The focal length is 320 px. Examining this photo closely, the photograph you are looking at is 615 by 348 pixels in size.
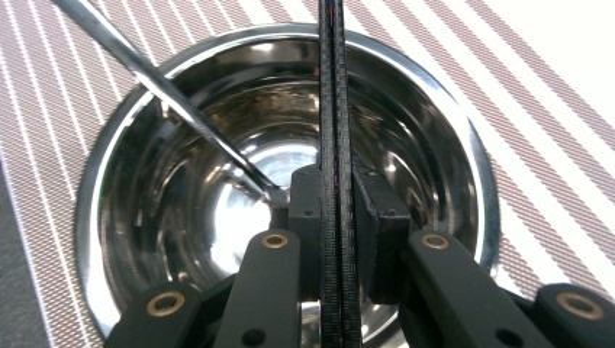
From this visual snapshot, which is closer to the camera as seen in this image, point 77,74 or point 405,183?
point 405,183

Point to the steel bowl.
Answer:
[290, 180]

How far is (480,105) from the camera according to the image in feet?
0.570

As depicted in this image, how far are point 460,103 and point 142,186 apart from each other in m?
0.163

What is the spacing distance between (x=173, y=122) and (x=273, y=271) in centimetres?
8.7

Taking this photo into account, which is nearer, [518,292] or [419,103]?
[419,103]

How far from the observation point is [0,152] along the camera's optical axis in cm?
16.4

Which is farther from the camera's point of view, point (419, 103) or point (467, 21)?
point (467, 21)

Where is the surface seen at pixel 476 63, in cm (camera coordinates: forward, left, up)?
(18.3, -9.9, 6.5)

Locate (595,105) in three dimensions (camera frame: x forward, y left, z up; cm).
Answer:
(17.4, -16.0, 3.9)

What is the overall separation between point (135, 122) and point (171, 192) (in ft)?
0.105

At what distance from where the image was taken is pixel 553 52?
18.6cm

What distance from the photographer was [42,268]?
0.144m

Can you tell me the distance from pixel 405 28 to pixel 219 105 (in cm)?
12.8

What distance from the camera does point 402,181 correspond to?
127 mm

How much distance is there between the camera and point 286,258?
65mm

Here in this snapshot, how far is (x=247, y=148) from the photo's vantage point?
153 millimetres

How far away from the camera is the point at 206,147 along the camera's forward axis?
13.8cm
